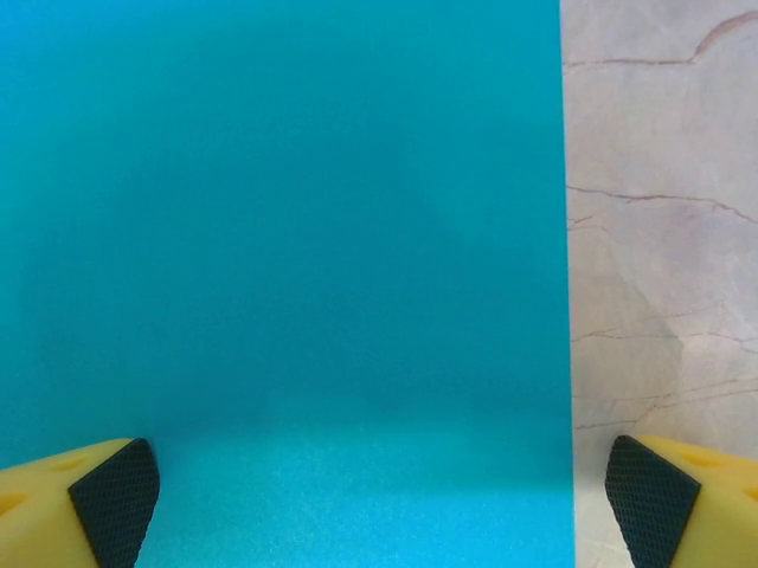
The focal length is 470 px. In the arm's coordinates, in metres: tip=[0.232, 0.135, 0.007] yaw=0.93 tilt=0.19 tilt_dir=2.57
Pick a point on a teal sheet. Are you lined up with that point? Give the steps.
Teal sheet: pixel (282, 213)
Where the gripper would land: (380, 460)
Gap right in the image ≈ -0.017 m
Gap up in the image ≈ 0.050 m
Image right, in the arm's axes = (cos(yaw), sin(yaw)) = (cos(0.93), sin(0.93)) = (0.598, 0.802)
Image up, in the arm's axes = (-sin(yaw), cos(yaw)) = (-0.802, 0.598)
Move = gap right × image right + gap up × image up = -0.017 × (0.598, 0.802) + 0.050 × (-0.802, 0.598) = (-0.050, 0.016) m
Target = tip + move = (0.232, 0.135) + (-0.050, 0.016) = (0.182, 0.151) m
Length of the move = √((-0.050)² + 0.016²) = 0.052 m
Lined up (within 0.02 m)? 0.052 ≥ 0.02, so no
